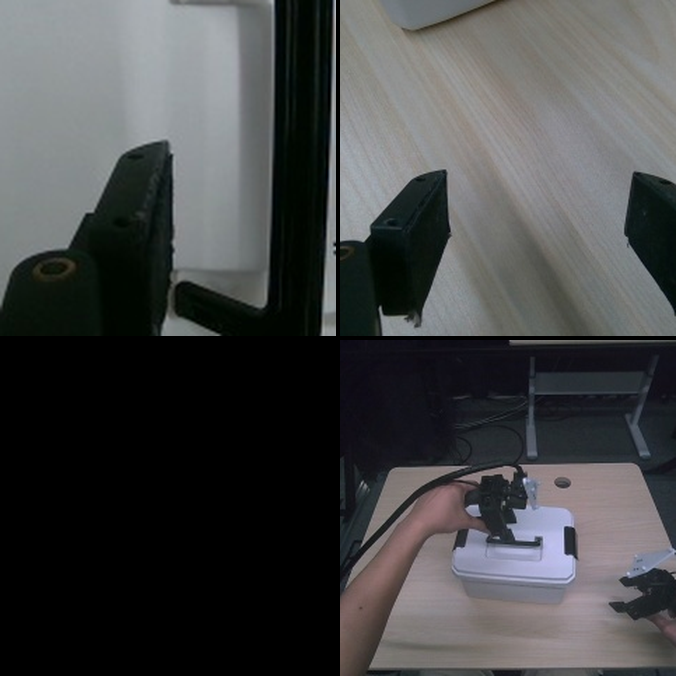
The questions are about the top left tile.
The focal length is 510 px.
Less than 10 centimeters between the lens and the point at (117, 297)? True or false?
True
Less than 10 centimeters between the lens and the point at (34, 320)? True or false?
True
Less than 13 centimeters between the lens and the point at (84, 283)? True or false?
True
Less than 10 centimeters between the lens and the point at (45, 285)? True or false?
True
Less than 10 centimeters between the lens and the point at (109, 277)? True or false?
True
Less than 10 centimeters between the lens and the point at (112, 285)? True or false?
True
